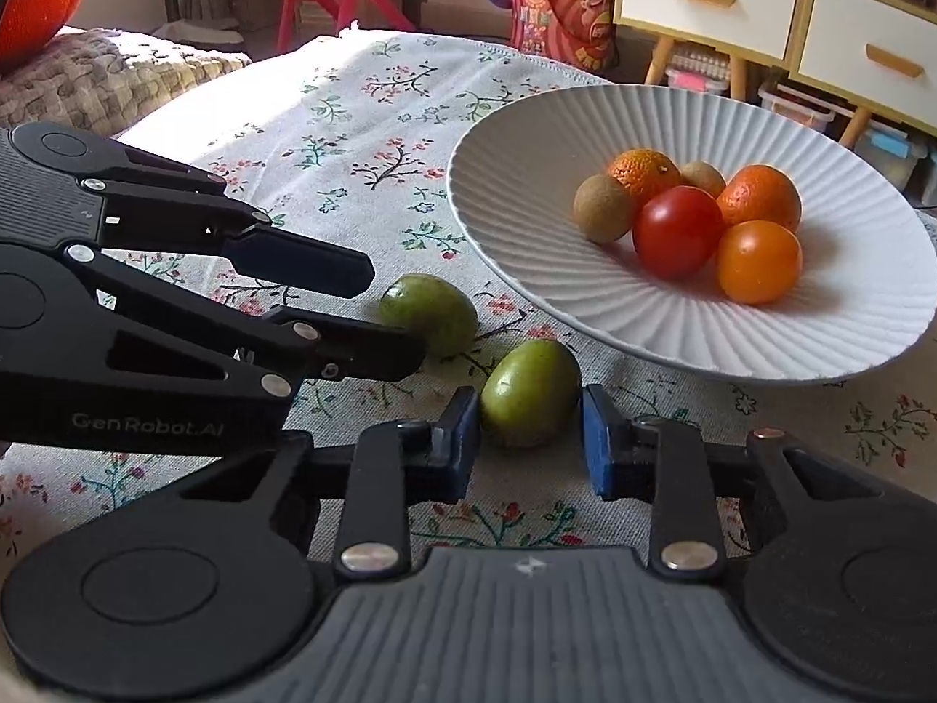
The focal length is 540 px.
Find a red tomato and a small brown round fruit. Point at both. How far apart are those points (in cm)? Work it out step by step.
Red tomato: pixel (680, 223), depth ≈ 19.8 cm
Small brown round fruit: pixel (603, 203), depth ≈ 20.9 cm
Gap across the image ≈ 2.9 cm
Depth gap = 20.9 − 19.8 = 1.1 cm
Straight-line distance = √(gap across the image² + depth gap²) = √(2.9² + 1.1²) = 3.1 cm
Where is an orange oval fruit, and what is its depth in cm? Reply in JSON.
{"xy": [760, 256], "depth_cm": 18.1}
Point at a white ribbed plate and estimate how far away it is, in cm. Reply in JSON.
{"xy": [866, 295], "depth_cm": 17.8}
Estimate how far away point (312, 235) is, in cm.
22.8
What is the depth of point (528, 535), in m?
0.134
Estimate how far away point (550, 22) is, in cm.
112.7
